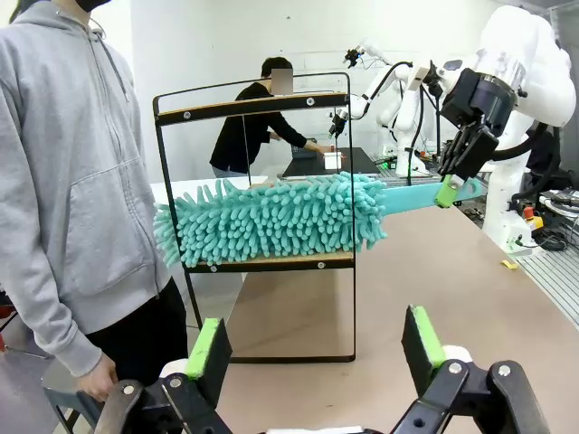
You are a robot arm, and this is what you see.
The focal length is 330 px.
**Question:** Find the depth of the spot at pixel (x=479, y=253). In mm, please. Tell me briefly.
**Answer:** That's 662 mm.

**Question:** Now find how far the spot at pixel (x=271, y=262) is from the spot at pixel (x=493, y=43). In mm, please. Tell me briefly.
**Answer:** Close to 426 mm.

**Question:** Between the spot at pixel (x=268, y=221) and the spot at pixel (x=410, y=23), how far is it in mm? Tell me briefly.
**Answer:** Around 3757 mm, point to point.

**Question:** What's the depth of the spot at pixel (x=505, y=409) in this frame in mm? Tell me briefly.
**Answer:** I'd say 67 mm.

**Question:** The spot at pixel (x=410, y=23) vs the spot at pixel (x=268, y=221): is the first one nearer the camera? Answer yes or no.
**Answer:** no

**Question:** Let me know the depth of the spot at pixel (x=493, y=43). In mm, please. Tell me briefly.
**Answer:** Estimated at 345 mm.

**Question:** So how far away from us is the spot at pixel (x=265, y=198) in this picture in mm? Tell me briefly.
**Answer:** Roughly 367 mm.

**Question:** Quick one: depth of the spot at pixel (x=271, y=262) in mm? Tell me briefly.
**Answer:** It's about 383 mm away.

